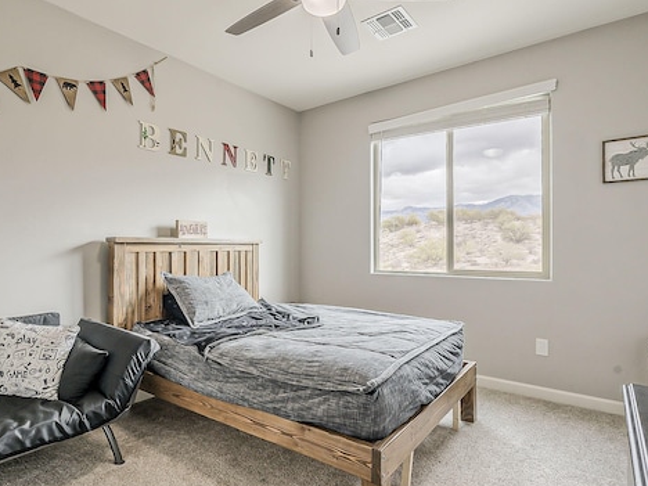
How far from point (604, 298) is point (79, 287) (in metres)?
3.59

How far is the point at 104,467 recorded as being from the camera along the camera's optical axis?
1954mm

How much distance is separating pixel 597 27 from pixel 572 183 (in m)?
1.08

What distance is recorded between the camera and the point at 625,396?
1.05 metres

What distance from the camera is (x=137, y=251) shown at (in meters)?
2.77

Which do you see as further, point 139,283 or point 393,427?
point 139,283

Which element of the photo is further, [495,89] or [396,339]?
[495,89]

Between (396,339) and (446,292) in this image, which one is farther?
(446,292)

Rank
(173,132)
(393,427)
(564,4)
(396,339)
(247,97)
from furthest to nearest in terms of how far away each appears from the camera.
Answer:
(247,97) > (173,132) > (564,4) > (396,339) > (393,427)

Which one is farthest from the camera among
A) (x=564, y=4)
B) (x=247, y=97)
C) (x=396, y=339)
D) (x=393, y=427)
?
(x=247, y=97)

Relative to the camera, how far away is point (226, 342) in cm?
216

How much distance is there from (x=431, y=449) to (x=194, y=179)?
2.62m

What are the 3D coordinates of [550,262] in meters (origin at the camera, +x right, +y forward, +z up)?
(1.68, 3.18, -0.15)

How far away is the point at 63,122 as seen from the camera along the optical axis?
248cm

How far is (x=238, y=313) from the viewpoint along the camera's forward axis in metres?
2.91

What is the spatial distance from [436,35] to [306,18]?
3.15ft

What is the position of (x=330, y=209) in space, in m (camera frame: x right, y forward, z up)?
(0.05, 4.29, 0.35)

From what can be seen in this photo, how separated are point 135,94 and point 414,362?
2657 mm

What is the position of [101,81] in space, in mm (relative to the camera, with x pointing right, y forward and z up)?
(-1553, 2690, 1128)

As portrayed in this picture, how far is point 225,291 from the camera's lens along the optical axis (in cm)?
293

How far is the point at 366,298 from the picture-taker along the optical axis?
403 cm

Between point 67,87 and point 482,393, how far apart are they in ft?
12.1

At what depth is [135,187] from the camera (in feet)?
9.52
